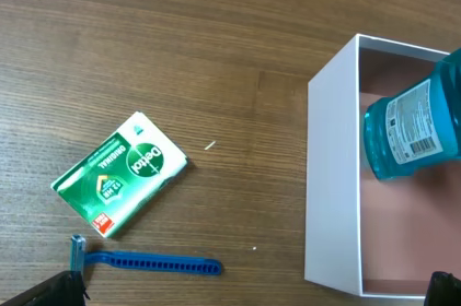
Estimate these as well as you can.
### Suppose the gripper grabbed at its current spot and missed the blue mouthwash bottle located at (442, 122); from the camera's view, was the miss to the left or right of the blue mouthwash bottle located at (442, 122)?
Left

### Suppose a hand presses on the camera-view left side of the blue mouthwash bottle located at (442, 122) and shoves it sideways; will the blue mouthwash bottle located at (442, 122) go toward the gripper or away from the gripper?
Away from the gripper

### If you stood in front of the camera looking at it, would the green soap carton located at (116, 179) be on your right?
Yes

